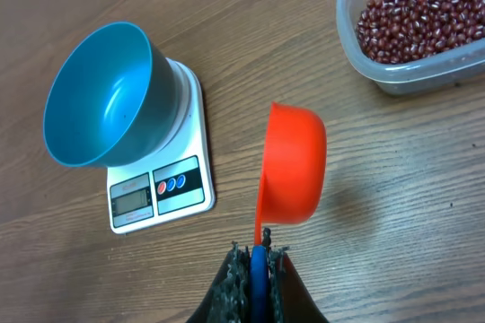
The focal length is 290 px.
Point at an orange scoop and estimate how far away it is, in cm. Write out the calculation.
Position in the image: (296, 142)
Edge pixels: (285, 224), (301, 107)
Size in the image = √((301 - 285)² + (224 - 107)²) = 118 px
Actual size ≈ 5.9 cm
Depth = focal length · actual size / size in the image = 290 · 5.9 / 118 = 14.5 cm
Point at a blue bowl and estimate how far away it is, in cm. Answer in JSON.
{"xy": [110, 111], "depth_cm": 38.2}
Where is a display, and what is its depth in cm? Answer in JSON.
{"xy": [132, 201], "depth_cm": 35.9}
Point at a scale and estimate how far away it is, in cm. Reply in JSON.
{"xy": [160, 187], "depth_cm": 34.5}
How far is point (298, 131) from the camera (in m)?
0.136
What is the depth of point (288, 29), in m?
0.355
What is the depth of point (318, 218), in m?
0.279
